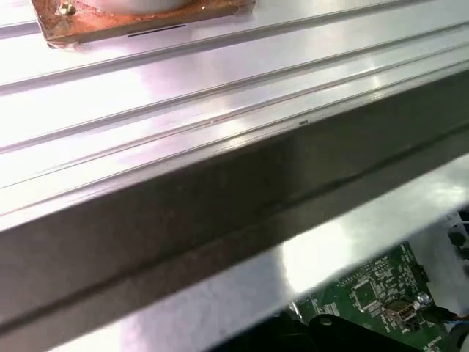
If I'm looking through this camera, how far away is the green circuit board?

Around 19.7 cm

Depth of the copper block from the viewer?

Around 19.5 cm

